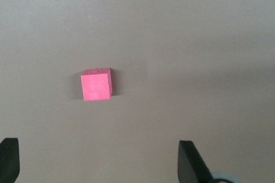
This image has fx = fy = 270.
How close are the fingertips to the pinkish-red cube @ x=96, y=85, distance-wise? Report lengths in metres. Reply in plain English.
About 0.430 metres from the pinkish-red cube @ x=96, y=85.
